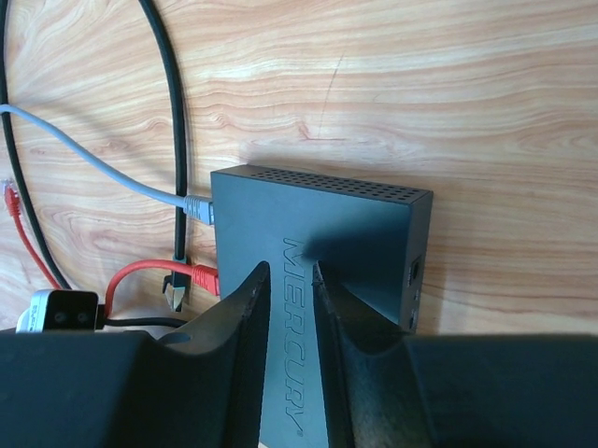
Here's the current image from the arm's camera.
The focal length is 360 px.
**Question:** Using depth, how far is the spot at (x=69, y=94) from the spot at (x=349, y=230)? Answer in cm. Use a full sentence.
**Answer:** The distance from the spot at (x=69, y=94) to the spot at (x=349, y=230) is 27.4 cm.

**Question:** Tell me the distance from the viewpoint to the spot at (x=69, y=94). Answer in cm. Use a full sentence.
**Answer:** The spot at (x=69, y=94) has a depth from the camera of 28.8 cm.

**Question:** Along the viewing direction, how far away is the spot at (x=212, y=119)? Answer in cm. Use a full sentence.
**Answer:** The spot at (x=212, y=119) is at a depth of 20.0 cm.

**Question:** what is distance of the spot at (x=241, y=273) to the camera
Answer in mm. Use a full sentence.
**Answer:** The depth of the spot at (x=241, y=273) is 180 mm.

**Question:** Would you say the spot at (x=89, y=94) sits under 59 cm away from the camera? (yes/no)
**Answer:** yes

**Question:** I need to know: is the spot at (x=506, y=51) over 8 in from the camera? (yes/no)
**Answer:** no

